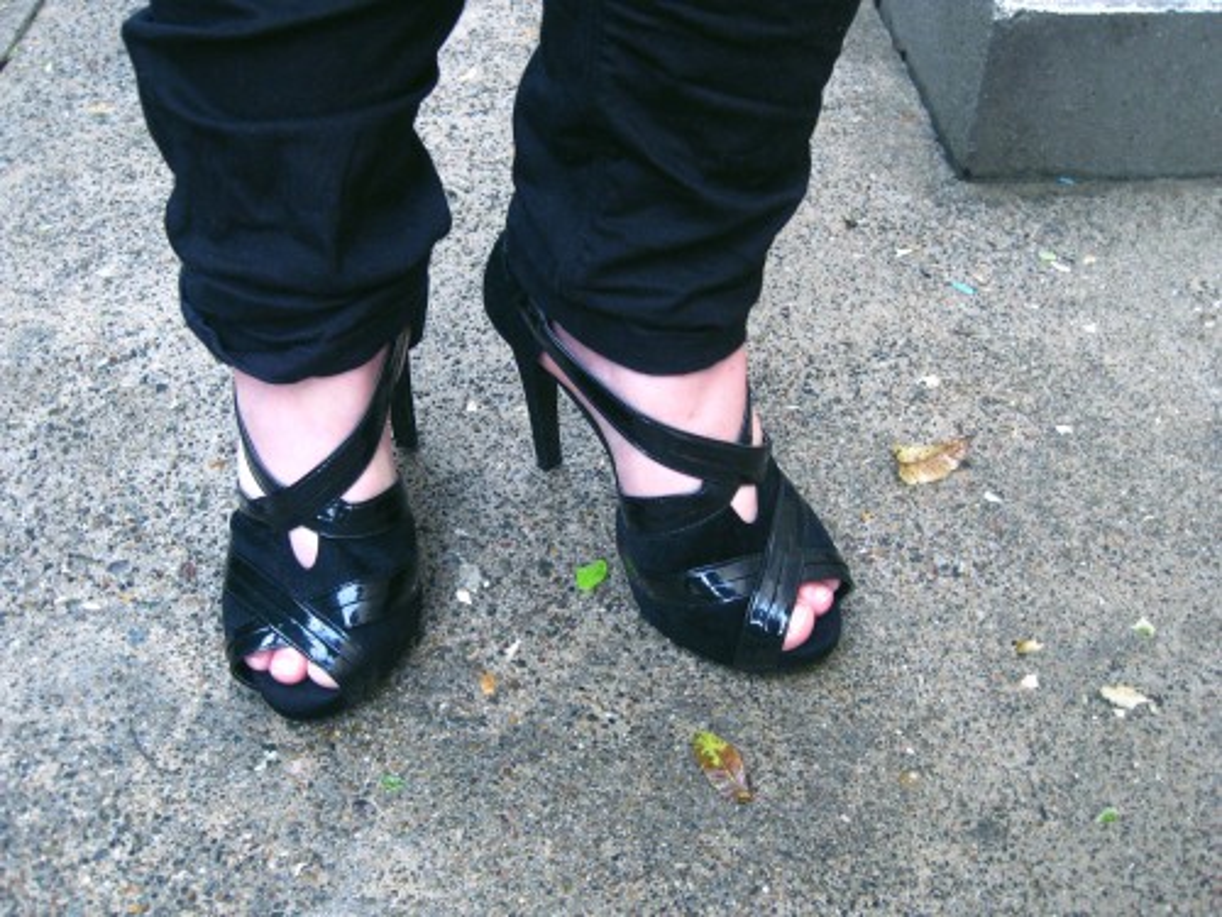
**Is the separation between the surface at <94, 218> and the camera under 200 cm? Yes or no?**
yes

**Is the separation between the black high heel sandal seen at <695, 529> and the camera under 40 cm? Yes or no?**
no

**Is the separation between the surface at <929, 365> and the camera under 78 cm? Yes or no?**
no

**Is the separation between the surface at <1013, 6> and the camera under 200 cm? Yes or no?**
yes

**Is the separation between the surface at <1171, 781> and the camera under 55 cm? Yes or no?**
no

